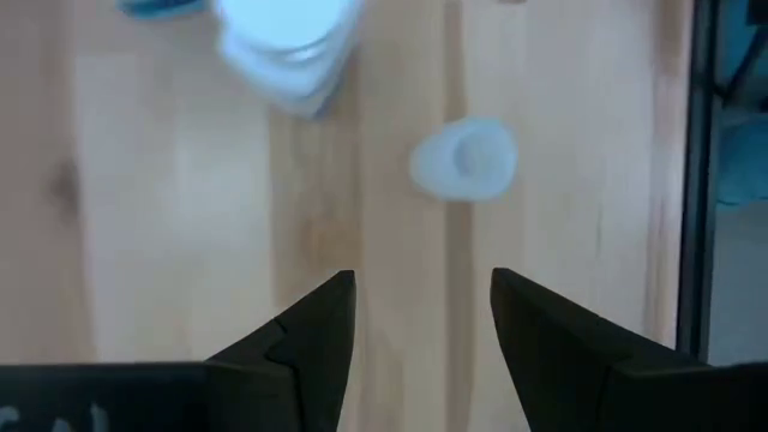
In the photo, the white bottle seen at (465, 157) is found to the right of the gripper.
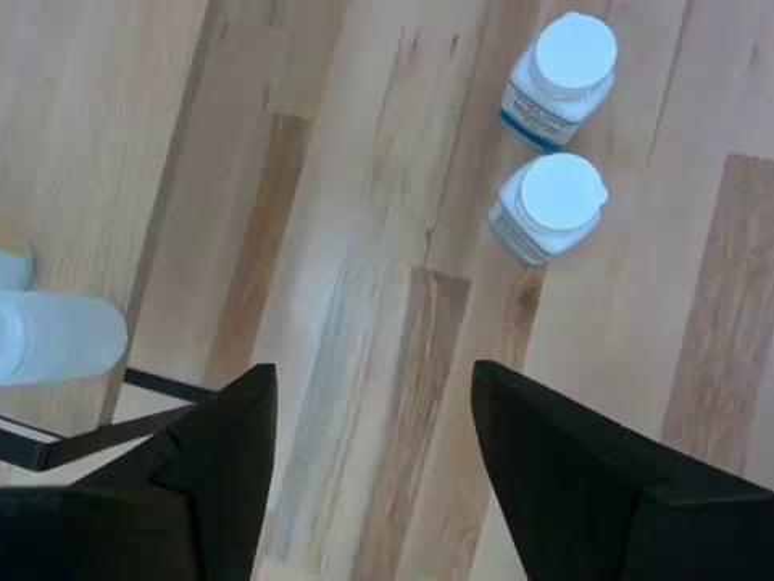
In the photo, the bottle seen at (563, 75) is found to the right of the gripper.
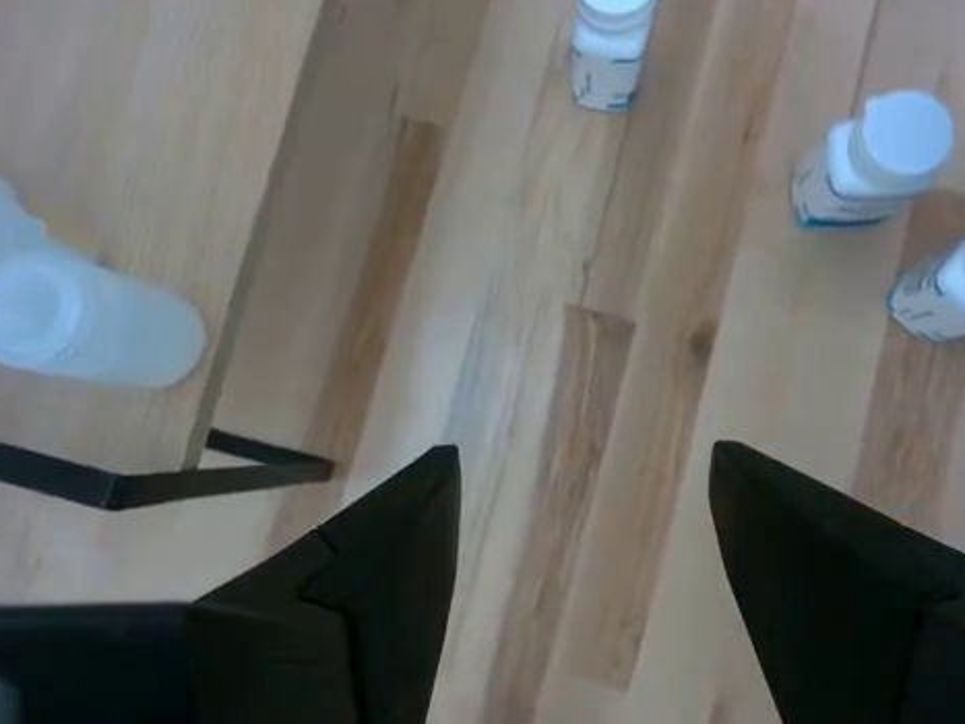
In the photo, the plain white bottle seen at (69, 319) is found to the left of the gripper.
